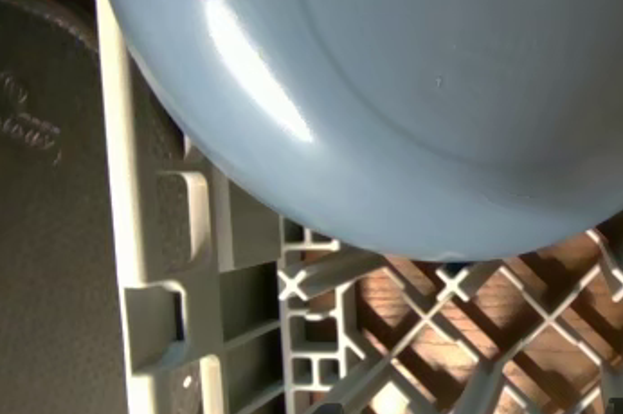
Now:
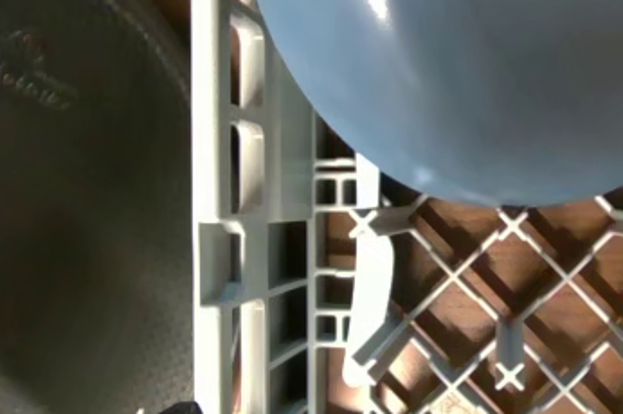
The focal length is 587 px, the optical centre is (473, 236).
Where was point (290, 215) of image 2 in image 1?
[253, 259]
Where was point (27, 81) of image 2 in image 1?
[14, 123]
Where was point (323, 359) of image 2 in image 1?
[303, 401]
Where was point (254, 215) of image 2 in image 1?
[198, 269]
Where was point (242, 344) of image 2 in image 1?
[203, 398]
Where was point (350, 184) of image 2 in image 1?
hidden
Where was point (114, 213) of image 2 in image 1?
[99, 252]
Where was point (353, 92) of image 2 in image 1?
[242, 156]
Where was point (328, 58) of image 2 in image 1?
[208, 121]
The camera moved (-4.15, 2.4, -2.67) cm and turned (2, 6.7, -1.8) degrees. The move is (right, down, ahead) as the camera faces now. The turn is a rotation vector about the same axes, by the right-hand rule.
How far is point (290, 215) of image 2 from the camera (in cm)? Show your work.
In image 1: (253, 259)
Lens distortion: small
Corrected for the turn = (253, 259) rotated by (-2, -6.7, 1.8) degrees = (169, 273)
Shift in x = 169 − 290 = -121 px
Pixels from centre = 169 − 473 = -304 px
Depth = (focal length × move right − pixels from centre × move ahead) ÷ shift = (587 × (-4.15) − (-304) × (-2.67)) ÷ (-121) = (-2436.05 − 811.68) ÷ (-121) = -3247.73 ÷ (-121) = 26.8 cm
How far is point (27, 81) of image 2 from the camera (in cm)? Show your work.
In image 1: (14, 123)
Lens distortion: too large to triangulate
Estimated depth ≈ 30.4 cm
